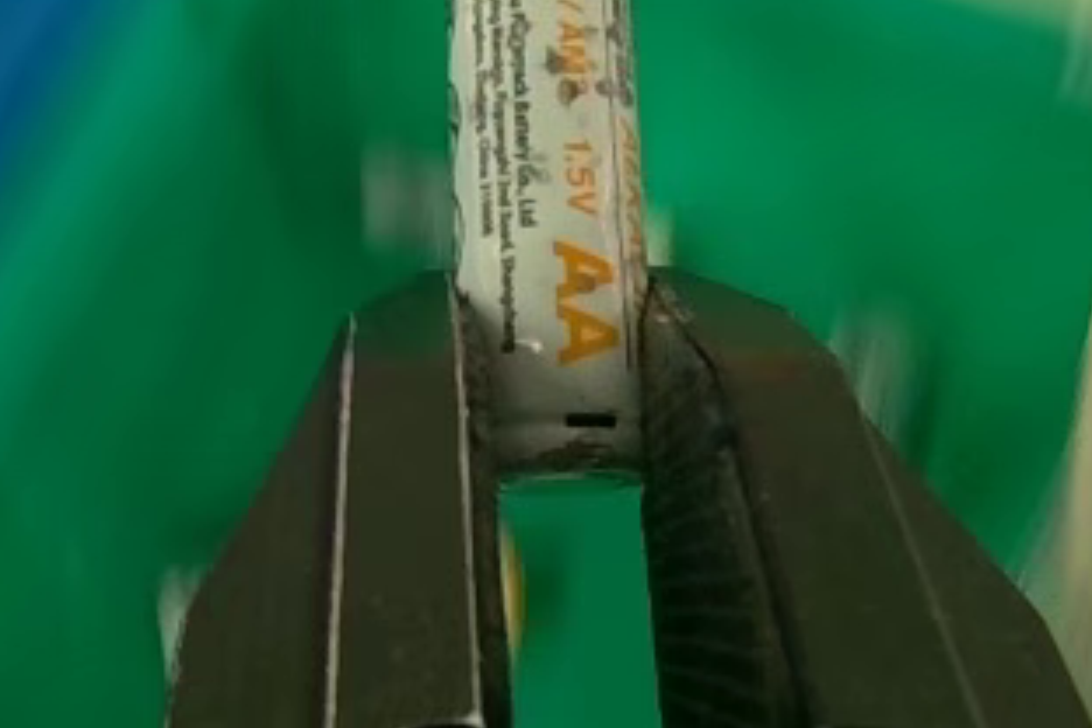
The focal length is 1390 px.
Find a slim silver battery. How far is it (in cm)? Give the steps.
Location: (551, 211)
Edges: (454, 158), (640, 150)
Span in the image = sqrt((640 - 454)**2 + (158 - 150)**2) = 186 px
Physical span ~ 1.3 cm
Distance = focal length * physical span / span in the image = 1390 * 1.3 / 186 = 9.7 cm
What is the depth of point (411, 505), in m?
0.07
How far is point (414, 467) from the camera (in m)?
0.07
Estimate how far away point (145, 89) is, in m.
0.16
